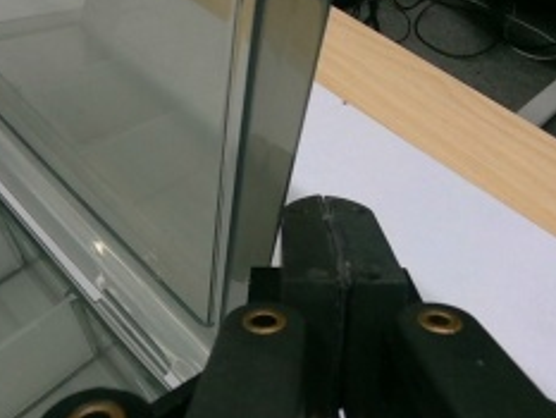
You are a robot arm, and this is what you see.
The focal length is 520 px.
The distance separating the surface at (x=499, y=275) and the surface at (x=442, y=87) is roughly 0.158 m.
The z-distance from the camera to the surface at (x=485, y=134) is 0.310 m.
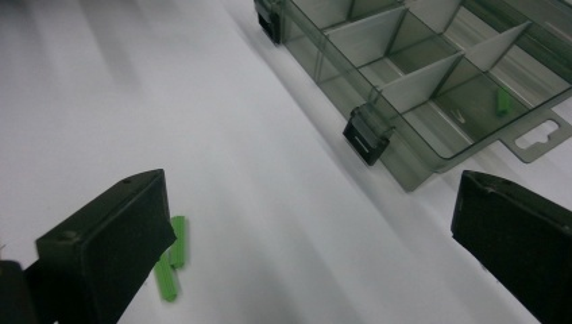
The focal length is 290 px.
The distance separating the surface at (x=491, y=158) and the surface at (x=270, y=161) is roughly 0.139 m.
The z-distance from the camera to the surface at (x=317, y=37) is 0.174 m.
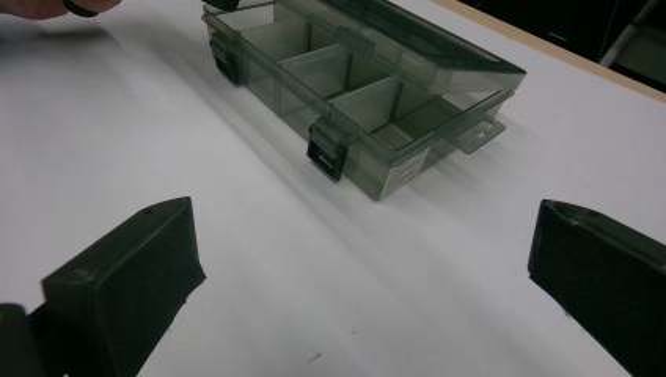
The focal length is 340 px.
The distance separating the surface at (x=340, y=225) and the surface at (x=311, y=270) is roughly 0.031 m.
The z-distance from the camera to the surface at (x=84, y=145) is 0.202 m.
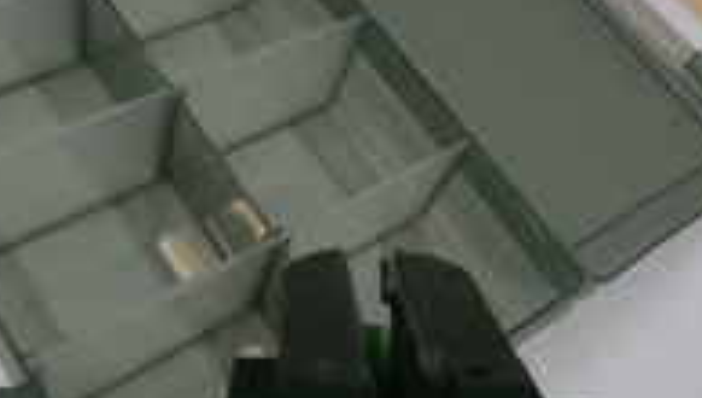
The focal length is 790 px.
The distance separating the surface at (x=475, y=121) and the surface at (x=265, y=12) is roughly 0.081 m.
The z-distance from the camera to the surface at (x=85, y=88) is 0.240 m.
